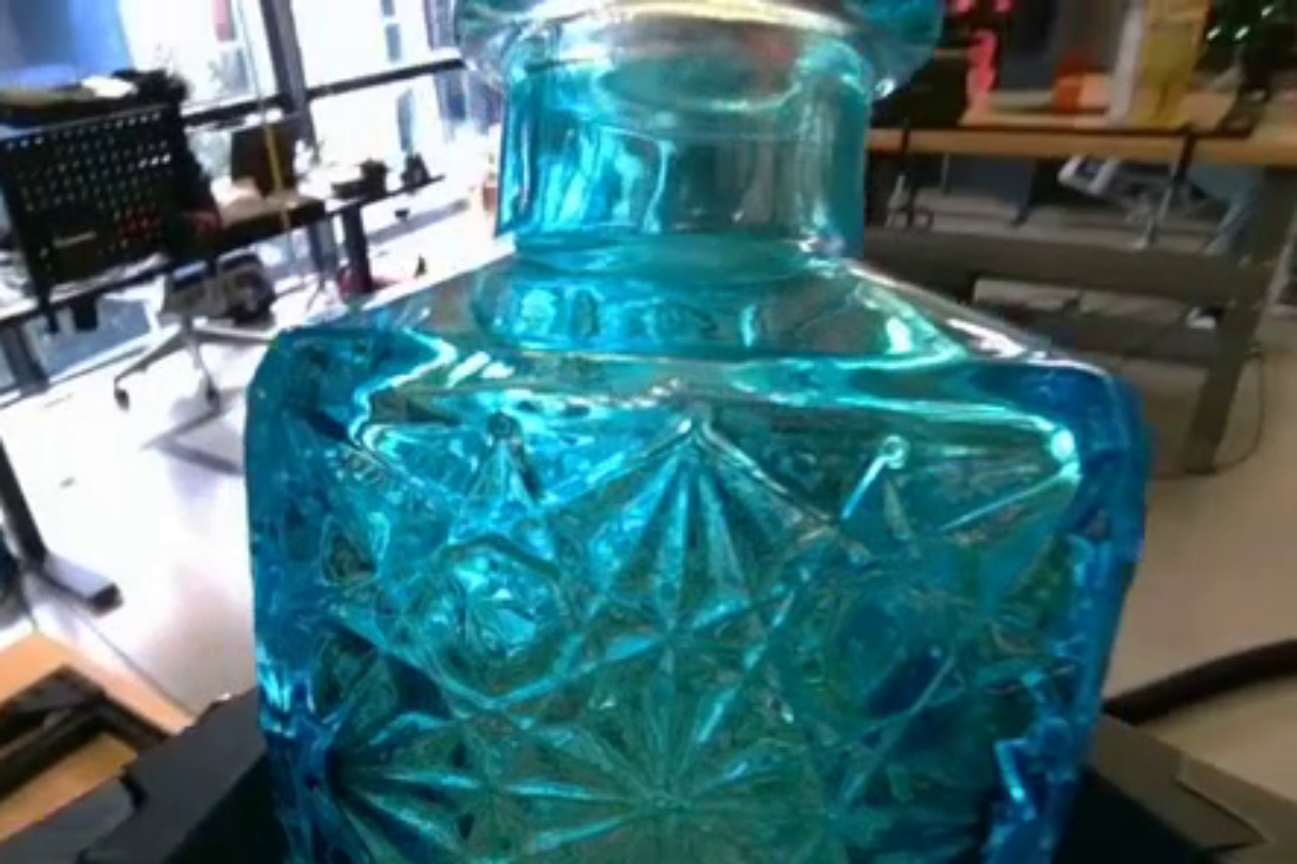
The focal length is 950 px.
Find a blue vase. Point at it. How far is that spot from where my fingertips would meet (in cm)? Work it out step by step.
Where the fingertips would meet: pixel (627, 692), depth ≈ 10.9 cm
Blue vase: pixel (698, 508), depth ≈ 6.8 cm
Ahead = object depth - fingertip depth = 6.8 - 10.9 = -4.1 cm
Right of the fingertips ≈ 0.1 cm
Down from the fingertips ≈ -2.0 cm
Distance = √(ahead² + right² + down²) = √((-4.1)² + 0.1² + (-2.0)²) = 4.6 cm
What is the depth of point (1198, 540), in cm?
228.5
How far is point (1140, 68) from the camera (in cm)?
233.2
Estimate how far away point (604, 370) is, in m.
0.07
